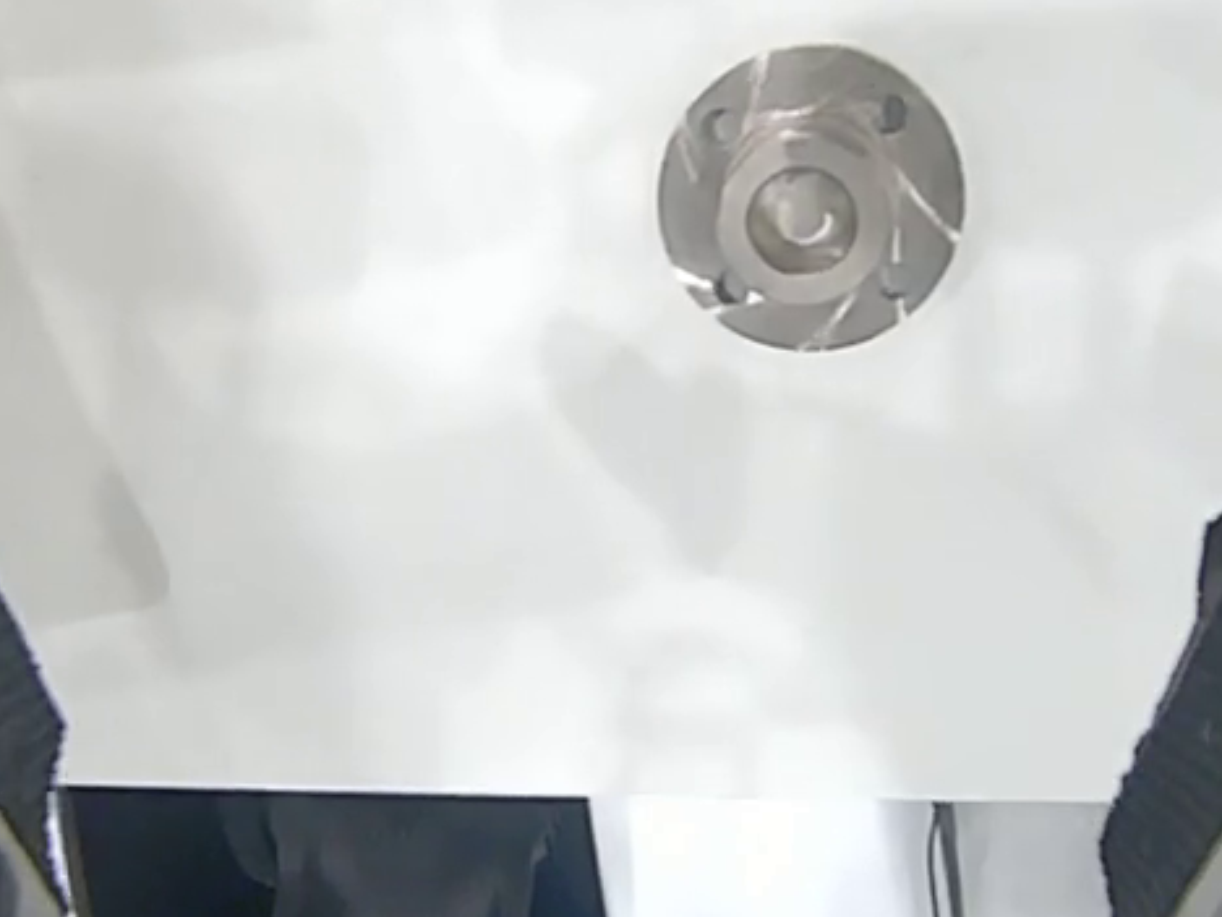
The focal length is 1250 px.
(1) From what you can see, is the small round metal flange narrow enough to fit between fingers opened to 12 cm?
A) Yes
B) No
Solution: A)
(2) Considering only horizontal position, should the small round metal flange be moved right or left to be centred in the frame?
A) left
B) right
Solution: A)
